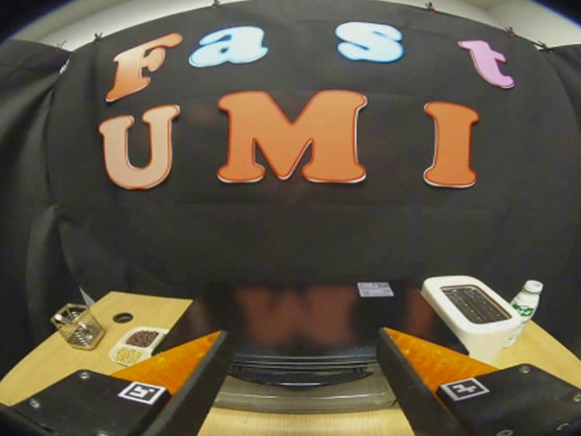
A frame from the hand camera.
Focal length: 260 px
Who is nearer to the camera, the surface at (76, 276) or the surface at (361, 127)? surface at (361, 127)
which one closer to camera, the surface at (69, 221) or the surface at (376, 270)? surface at (376, 270)
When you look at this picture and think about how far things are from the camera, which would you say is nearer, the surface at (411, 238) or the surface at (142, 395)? surface at (142, 395)
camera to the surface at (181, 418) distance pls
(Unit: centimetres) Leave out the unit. 6.2
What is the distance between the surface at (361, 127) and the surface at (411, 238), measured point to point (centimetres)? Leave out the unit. 33.6
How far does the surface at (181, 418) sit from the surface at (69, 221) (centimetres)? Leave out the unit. 120.8
